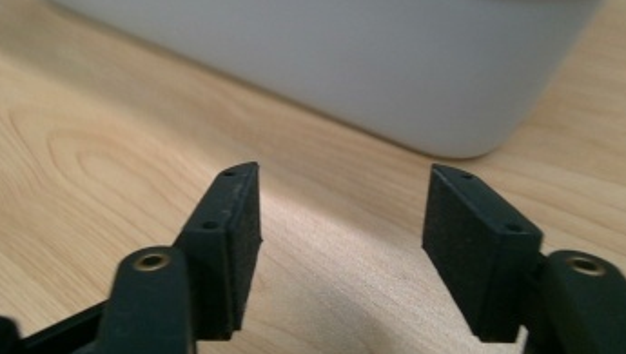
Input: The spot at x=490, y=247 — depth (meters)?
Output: The depth is 0.073 m.
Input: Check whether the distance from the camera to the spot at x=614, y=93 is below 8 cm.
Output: No.
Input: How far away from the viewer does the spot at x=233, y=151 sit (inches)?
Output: 6.8 in from the camera.
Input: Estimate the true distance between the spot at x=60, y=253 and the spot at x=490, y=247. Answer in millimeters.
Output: That's roughly 145 mm.
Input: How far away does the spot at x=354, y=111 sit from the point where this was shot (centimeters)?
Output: Around 16.8 cm.
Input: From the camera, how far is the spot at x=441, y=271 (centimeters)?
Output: Around 9.3 cm.
